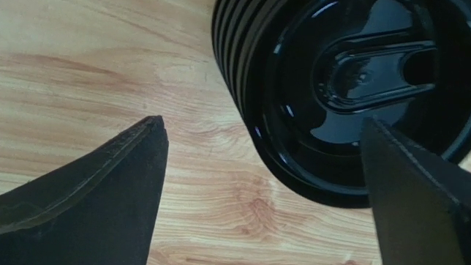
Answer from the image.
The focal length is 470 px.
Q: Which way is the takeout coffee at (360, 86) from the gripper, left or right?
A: right
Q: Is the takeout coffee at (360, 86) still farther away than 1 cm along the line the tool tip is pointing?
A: yes
